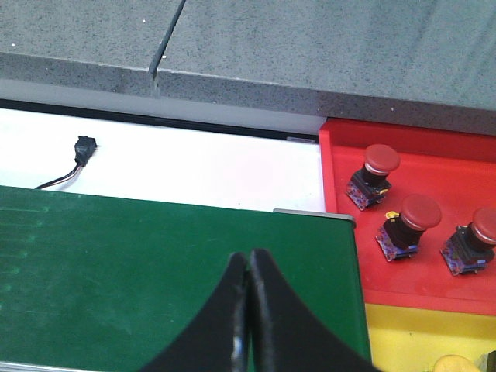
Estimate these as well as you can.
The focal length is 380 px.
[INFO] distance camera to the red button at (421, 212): 36 cm.
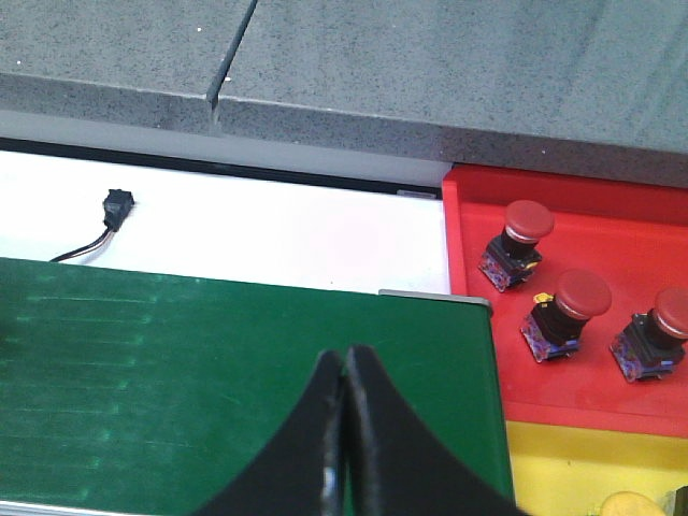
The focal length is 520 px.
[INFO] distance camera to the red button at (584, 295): 36 cm.
